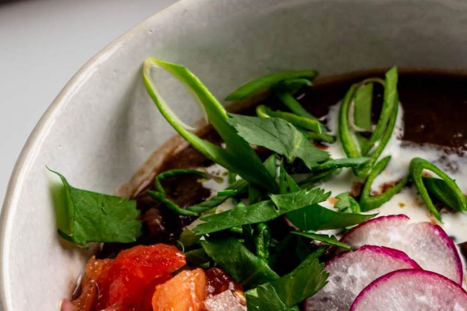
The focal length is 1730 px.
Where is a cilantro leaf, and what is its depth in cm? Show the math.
Position in the image: (260, 210)
Opposite edges: (195, 229), (328, 192)
Span in the image = sqrt((328 - 195)^2 + (229 - 192)^2) = 138 px
True span ≈ 2.8 cm
Depth = focal length * true span / span in the image = 1730 * 2.8 / 138 = 35.1 cm
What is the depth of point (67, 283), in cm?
34.7
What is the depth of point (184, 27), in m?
0.36
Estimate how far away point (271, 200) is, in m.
0.35
